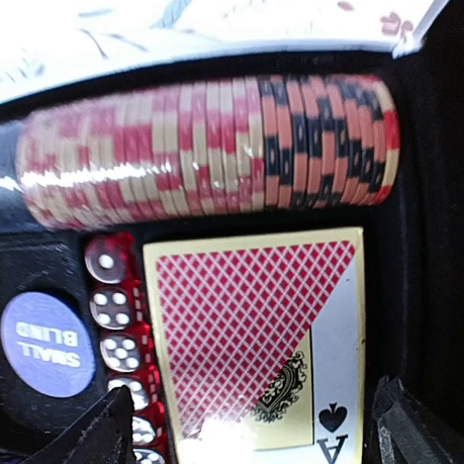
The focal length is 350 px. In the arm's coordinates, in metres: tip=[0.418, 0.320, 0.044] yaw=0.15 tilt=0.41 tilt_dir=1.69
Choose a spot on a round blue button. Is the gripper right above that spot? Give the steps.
Round blue button: pixel (44, 338)
Going straight down, the gripper lands at: (254, 398)
Offset right in the image ≈ -0.084 m
Offset up in the image ≈ 0.010 m
Image right, in the arm's axes = (cos(yaw), sin(yaw)) = (cos(0.15), sin(0.15)) = (0.989, 0.149)
Image up, in the arm's axes = (-sin(yaw), cos(yaw)) = (-0.149, 0.989)
Move = offset right × image right + offset up × image up = -0.084 × (0.989, 0.149) + 0.010 × (-0.149, 0.989) = (-0.085, -0.003) m
New position = tip + move = (0.418, 0.320) + (-0.085, -0.003) = (0.333, 0.317) m
Distance to move = √((-0.085)² + (-0.003)²) = 0.085 m
Lined up (within 0.02 m)? 0.085 ≥ 0.02, so no
